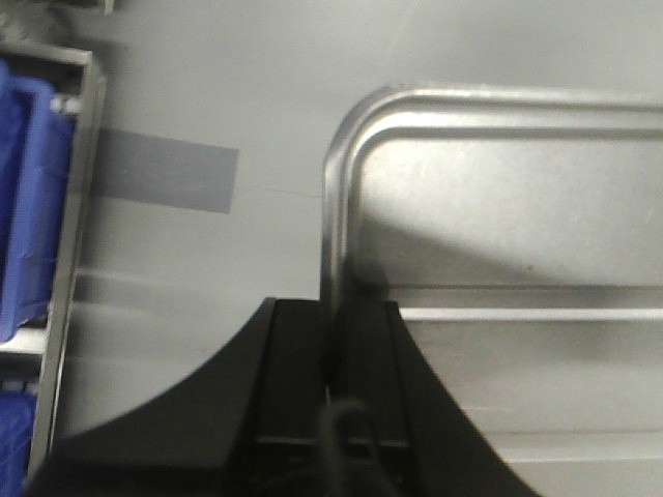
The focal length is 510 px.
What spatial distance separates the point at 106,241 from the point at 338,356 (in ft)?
3.212

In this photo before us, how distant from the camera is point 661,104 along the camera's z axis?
5.11 inches

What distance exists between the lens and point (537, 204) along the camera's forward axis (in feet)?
0.461

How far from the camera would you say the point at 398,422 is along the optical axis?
2.87 inches

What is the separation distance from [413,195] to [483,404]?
68 mm

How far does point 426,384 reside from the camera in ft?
0.268

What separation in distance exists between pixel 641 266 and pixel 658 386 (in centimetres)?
4.8

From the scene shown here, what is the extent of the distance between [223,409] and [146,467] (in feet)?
0.055

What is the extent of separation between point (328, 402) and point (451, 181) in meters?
0.073

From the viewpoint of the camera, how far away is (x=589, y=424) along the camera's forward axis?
160 millimetres

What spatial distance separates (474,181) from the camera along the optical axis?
137 millimetres

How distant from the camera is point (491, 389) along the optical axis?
152 mm

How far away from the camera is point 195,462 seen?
0.054 metres

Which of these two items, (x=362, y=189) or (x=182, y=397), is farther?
(x=362, y=189)

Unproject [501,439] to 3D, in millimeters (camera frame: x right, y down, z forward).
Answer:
(55, 65, 156)

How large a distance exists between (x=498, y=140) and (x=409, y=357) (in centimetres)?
7.0

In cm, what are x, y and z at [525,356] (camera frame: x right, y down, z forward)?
(6.1, 3.9, 15.4)

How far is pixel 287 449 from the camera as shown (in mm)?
73

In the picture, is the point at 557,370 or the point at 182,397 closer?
the point at 182,397

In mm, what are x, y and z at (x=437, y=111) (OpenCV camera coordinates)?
(29, -28, 125)
